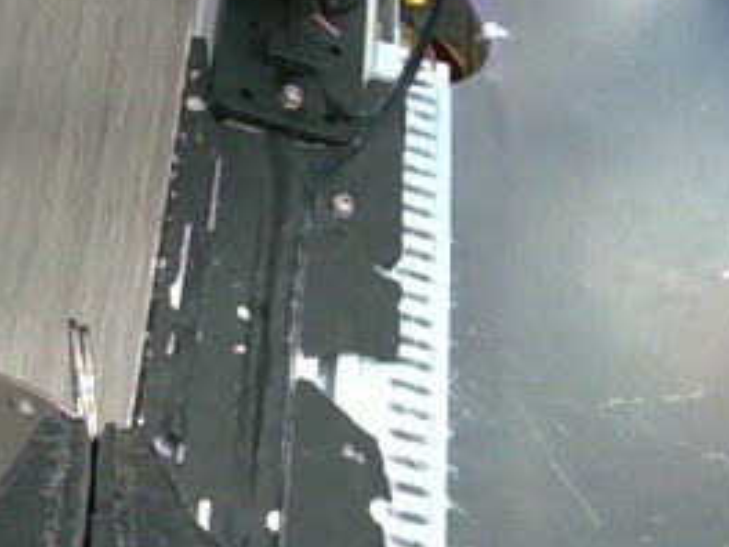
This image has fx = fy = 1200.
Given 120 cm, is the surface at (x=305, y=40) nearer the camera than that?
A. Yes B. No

A. Yes

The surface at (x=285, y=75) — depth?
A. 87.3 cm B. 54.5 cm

B. 54.5 cm

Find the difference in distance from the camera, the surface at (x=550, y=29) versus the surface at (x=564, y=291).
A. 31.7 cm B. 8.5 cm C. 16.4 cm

B. 8.5 cm

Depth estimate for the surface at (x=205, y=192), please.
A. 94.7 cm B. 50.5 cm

B. 50.5 cm

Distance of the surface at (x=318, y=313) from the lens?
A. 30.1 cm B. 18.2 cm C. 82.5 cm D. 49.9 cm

D. 49.9 cm

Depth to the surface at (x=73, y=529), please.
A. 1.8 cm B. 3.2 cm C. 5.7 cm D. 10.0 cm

D. 10.0 cm

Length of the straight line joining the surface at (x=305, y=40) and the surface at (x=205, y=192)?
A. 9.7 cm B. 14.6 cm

A. 9.7 cm

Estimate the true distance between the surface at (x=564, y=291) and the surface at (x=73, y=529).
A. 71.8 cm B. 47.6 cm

B. 47.6 cm

